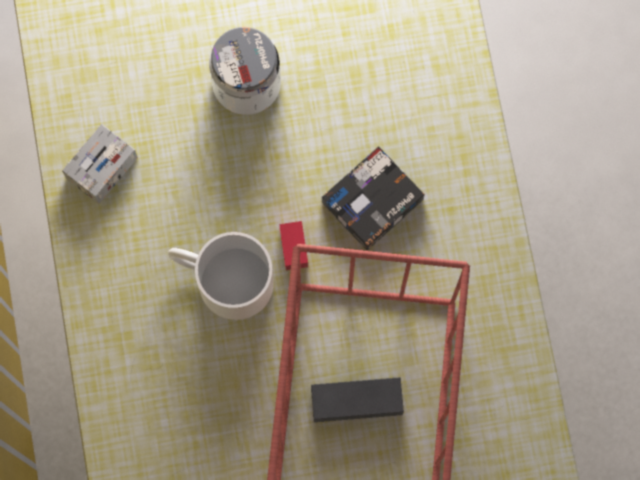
Relative to the camera, the surface at (355, 91) sits at a depth of 2.20 meters.
The distance between the lens and the mug at (231, 274) is 2.15 meters.
The picture puts the jar at (245, 70) at a depth of 2.11 meters.
The surface at (337, 475) sits 2.11 meters from the camera.
The estimated depth of the surface at (554, 309) from the camera is 2.80 meters.
The range from the camera to the box at (100, 163) is 2.14 meters.
